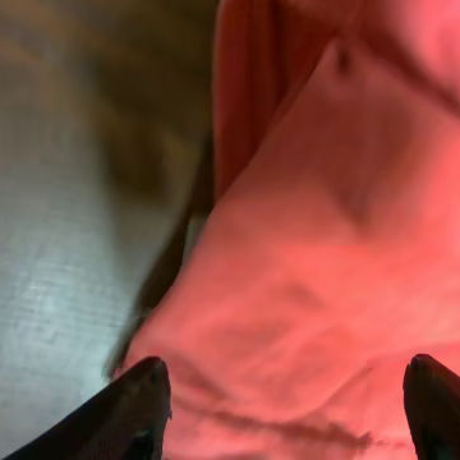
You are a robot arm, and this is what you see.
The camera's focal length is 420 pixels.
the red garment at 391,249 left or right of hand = Right
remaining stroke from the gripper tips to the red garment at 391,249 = 7 centimeters
